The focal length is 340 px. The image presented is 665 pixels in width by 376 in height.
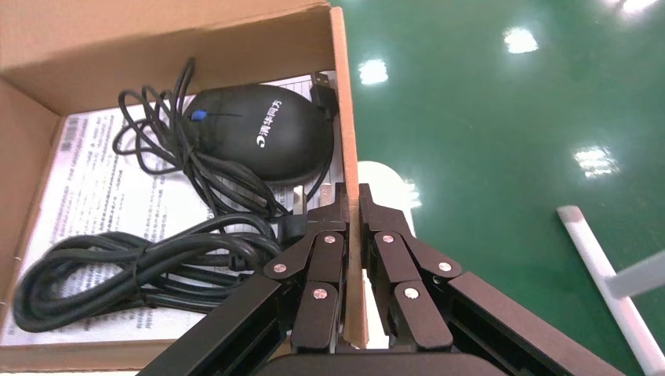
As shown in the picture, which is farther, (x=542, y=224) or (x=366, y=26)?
(x=366, y=26)

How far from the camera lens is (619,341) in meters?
0.72

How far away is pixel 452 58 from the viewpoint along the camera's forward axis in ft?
3.62

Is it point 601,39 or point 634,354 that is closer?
point 634,354

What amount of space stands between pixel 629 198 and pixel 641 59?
1.561 feet

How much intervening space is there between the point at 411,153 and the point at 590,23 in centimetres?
76.9

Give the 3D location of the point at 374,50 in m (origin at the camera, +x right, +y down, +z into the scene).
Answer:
(0.136, -0.483, 1.163)

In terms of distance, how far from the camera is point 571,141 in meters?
0.93

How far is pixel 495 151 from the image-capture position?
3.104ft

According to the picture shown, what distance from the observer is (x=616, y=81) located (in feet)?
3.25

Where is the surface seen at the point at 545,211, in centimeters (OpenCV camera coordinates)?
(53.4, 5.1, 86.1)

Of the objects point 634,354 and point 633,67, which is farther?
point 633,67

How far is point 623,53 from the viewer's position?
103.3cm

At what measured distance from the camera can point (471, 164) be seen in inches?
36.91

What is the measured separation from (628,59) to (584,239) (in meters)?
0.62

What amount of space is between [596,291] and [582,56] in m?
0.73

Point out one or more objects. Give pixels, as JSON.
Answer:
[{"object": "mouse", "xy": [259, 133]}]

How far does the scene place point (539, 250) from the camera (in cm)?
82.3
